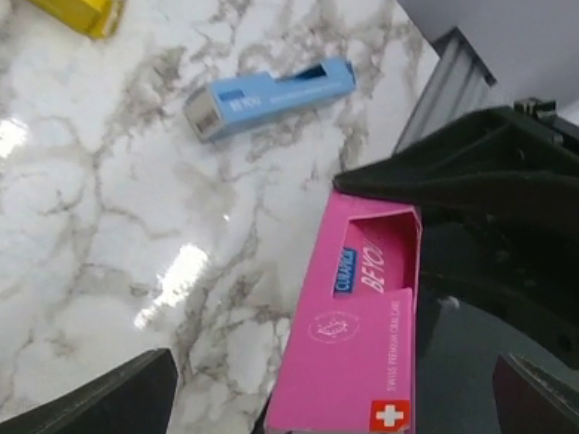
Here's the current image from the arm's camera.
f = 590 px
<question>How far is the pink toothpaste carton located at (353, 358) displaced sideways from the gripper fingers? (Unit: centimetres)</question>
<answer>0.6 centimeters to the right</answer>
<question>Find the distance between the pink toothpaste carton located at (353, 358) and the camera. (Unit: centimetres)</question>
<answer>16.0 centimeters</answer>
